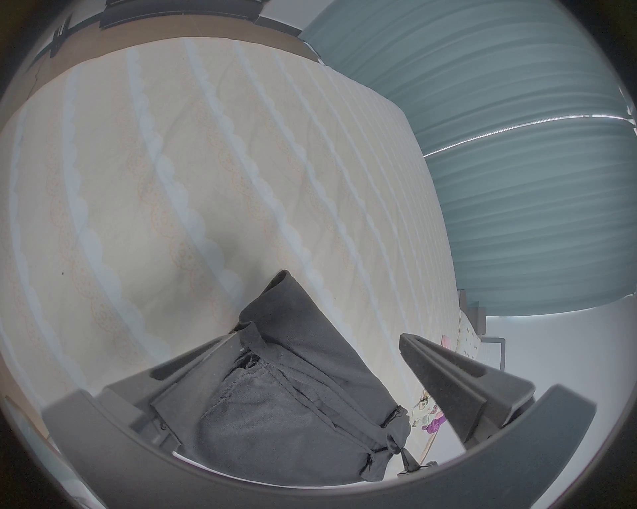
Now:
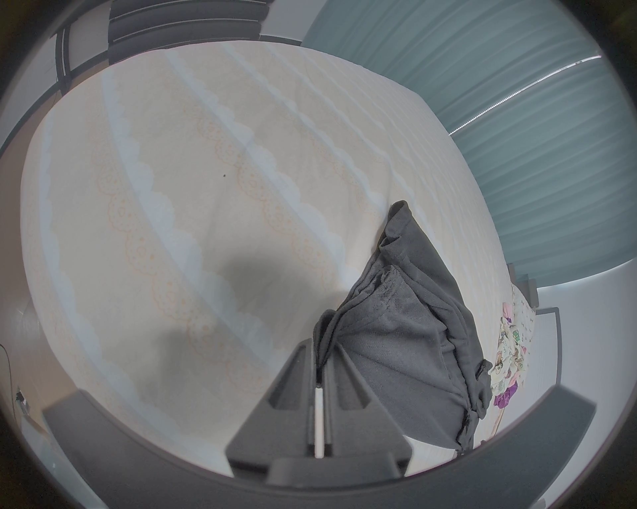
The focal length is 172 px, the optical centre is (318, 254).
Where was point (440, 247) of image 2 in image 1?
[340, 313]
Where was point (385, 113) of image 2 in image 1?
[324, 132]
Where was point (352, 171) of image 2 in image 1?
[201, 243]
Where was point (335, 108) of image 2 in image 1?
[230, 133]
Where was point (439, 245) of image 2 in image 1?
[339, 312]
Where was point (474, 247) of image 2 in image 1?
[409, 293]
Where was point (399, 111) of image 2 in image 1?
[355, 129]
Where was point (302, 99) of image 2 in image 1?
[179, 128]
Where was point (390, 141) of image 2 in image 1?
[307, 176]
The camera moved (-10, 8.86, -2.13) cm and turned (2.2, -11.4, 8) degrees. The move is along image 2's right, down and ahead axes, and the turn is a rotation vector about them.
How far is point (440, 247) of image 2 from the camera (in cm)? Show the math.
Match in image 1: (340, 313)
Lens distortion: too large to triangulate
Depth ≈ 22.3 cm
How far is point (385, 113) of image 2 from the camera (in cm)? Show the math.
Match in image 1: (324, 132)
Lens distortion: too large to triangulate
Depth ≈ 27.0 cm
